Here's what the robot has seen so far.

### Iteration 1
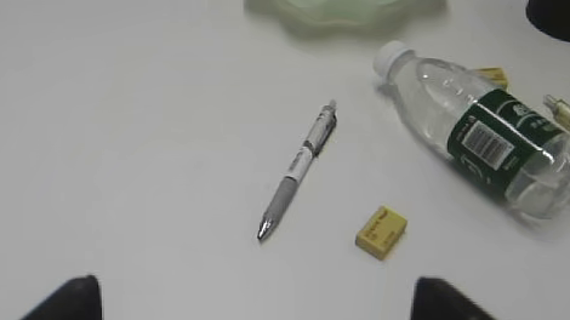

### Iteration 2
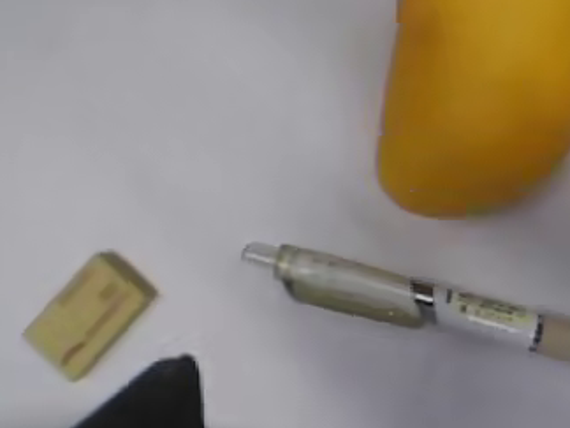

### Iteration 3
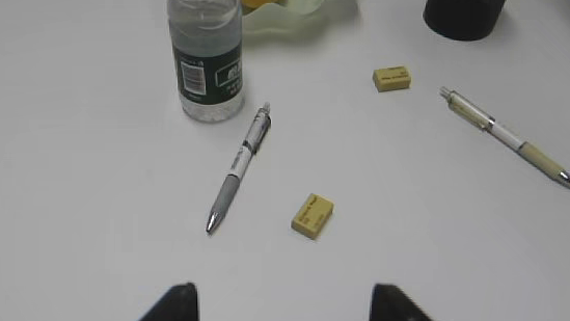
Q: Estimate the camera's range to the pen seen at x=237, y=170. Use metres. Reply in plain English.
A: It's 0.429 m away.

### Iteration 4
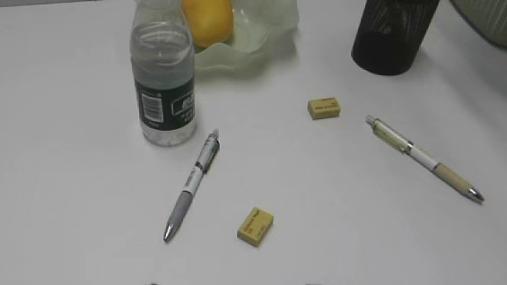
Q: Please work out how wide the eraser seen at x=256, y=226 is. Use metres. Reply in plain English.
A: Just about 0.023 m.

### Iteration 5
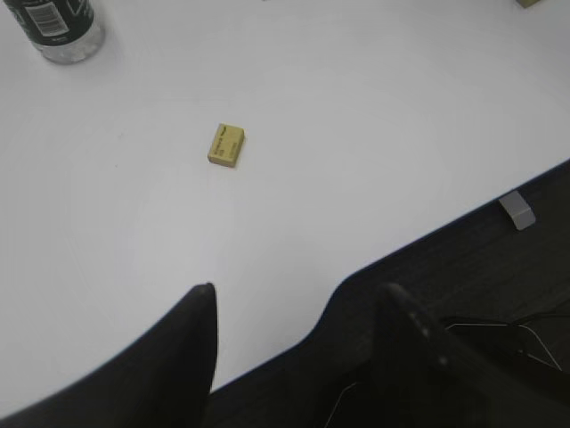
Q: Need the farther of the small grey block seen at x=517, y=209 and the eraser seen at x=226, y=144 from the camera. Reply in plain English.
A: The small grey block is further away.
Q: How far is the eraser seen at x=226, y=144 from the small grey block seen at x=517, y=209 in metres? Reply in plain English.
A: Best guess: 0.907 m.
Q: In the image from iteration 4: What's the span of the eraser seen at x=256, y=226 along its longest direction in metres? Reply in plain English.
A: Best guess, 0.035 m.
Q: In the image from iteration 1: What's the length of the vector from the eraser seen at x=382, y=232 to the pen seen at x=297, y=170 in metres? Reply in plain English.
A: About 0.078 m, straight-line.
